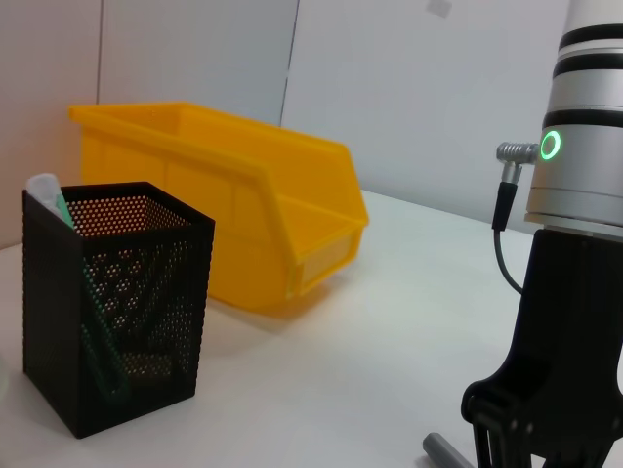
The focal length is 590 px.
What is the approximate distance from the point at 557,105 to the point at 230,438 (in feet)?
0.751

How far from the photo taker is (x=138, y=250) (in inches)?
11.07

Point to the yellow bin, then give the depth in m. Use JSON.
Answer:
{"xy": [233, 214], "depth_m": 0.424}

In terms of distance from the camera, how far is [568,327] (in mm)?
244

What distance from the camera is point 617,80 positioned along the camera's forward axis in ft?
0.775

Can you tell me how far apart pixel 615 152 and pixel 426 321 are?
281 mm

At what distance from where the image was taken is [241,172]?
1.342 feet

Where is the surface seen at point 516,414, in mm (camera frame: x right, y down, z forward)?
(83, 74, 246)

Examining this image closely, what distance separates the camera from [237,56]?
740 millimetres

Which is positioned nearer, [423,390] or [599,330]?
[599,330]

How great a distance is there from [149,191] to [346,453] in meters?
0.185

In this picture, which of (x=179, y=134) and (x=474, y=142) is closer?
(x=179, y=134)

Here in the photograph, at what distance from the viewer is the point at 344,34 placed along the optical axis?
0.850 m

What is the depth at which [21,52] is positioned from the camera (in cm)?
45.1

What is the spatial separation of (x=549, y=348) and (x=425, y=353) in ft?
0.665

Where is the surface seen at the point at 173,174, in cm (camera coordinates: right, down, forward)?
(-10.2, -4.4, 44.0)

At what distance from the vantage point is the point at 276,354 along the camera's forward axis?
407mm

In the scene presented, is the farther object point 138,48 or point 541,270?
point 138,48
